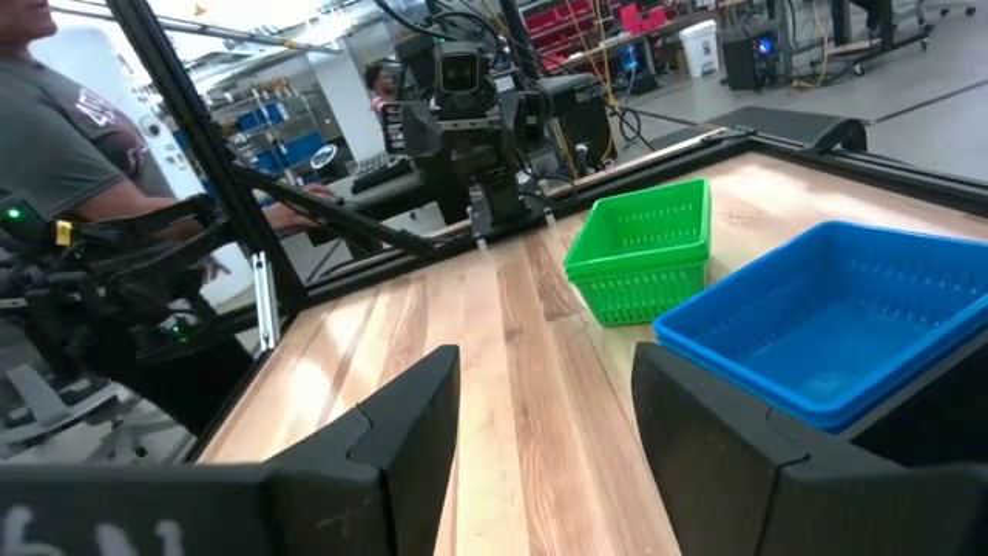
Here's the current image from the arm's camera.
Operator: Project the fingertip-to-green basket seen at (633,294) vector onto the approach axis: how long is it? Give it in cm.
Robot: Around 29.0 centimeters forward.
Operator: With 9 centimeters more along my pointing direction, would I still be short of the blue basket seen at (845,311)?
Robot: Yes
Operator: Is the target, the green basket seen at (633,294), left or right of where the fingers are?
Robot: Confirmed: right.
Operator: left or right to line up w/ the blue basket seen at (845,311)?
Robot: Easy: right.
